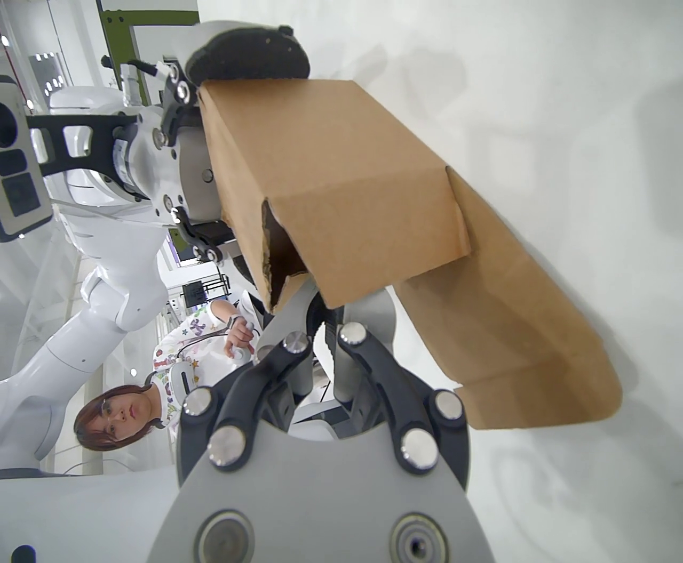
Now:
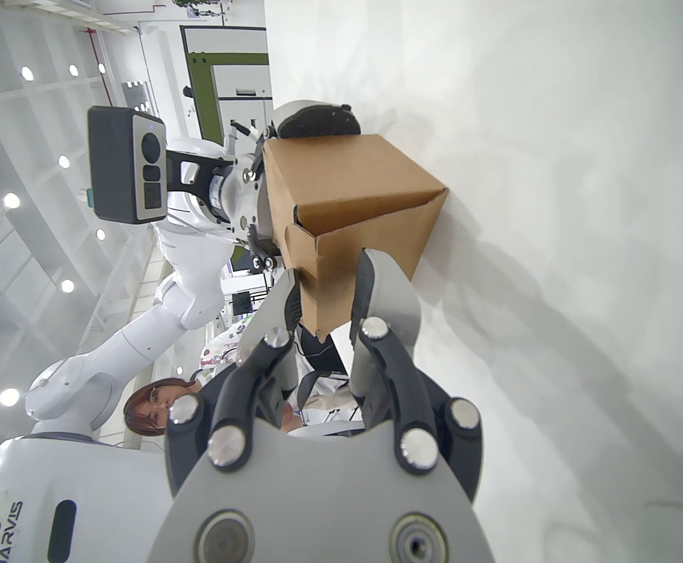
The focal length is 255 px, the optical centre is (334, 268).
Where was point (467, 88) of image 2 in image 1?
[463, 15]
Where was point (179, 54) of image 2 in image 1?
[93, 16]
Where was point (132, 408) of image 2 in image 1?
[83, 425]
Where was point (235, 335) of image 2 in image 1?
[188, 331]
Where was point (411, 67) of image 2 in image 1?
out of view
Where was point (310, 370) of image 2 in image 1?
hidden
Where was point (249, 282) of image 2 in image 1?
[200, 271]
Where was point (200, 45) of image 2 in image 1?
[116, 4]
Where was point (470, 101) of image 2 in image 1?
[467, 32]
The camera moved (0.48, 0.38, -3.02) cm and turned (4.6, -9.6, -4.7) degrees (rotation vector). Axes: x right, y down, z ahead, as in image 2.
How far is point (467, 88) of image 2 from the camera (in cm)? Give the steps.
Same point in image 1: (463, 15)
Lens distortion: too large to triangulate
Estimated depth ≈ 10.5 cm
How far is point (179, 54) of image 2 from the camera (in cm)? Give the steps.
Same point in image 1: (93, 16)
Lens distortion: too large to triangulate
Estimated depth ≈ 485.6 cm
